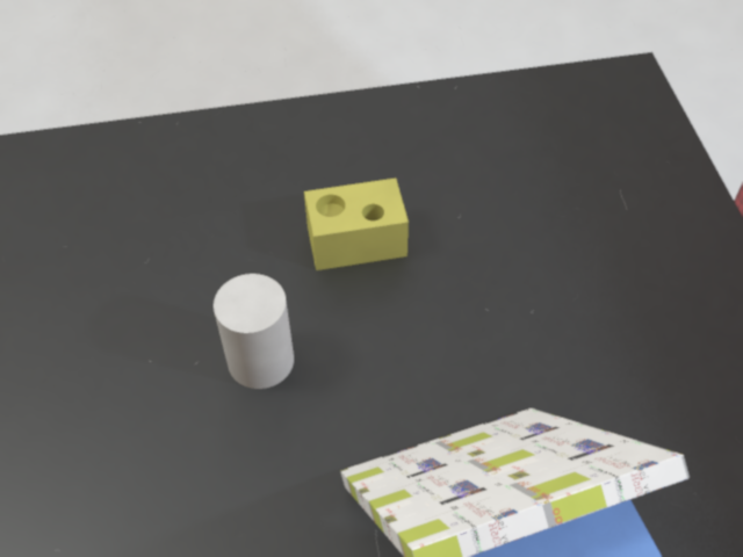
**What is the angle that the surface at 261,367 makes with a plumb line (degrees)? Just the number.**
0

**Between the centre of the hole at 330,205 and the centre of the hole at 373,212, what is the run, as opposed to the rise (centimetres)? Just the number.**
4

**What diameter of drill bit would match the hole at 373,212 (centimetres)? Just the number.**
2

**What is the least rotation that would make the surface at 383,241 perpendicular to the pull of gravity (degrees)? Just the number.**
90

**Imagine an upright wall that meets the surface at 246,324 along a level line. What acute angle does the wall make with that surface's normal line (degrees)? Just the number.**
0

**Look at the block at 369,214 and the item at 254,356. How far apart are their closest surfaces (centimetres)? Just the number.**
7

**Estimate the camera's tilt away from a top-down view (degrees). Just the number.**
37

